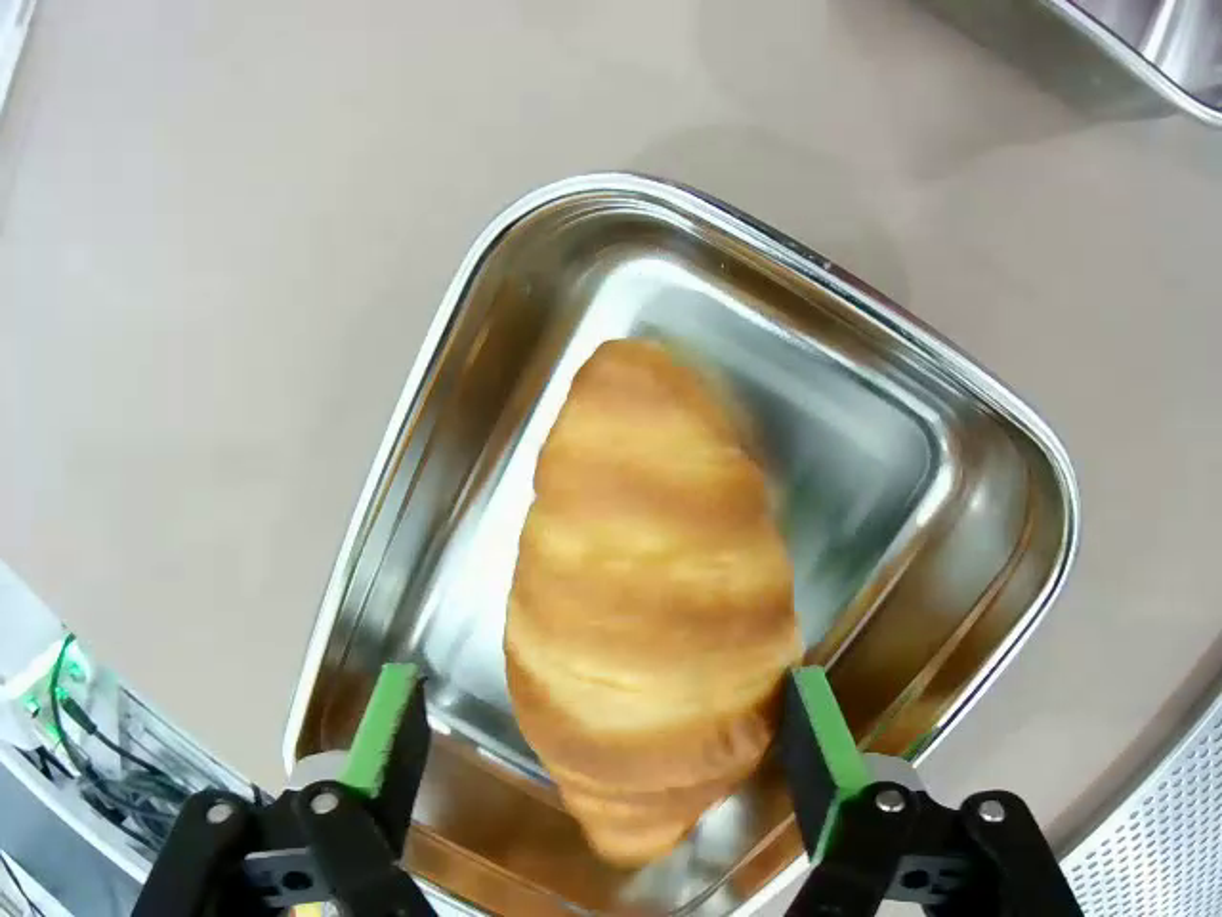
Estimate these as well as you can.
How wide should I open the fingers to get around the bread? 6.3 cm
Find the real distance, not the image one, between the bread located at (652, 629) and the tray located at (927, 495). 8.1 cm
For my depth test, please say which of the bread and the tray located at (927, 495) is the farther object. the tray
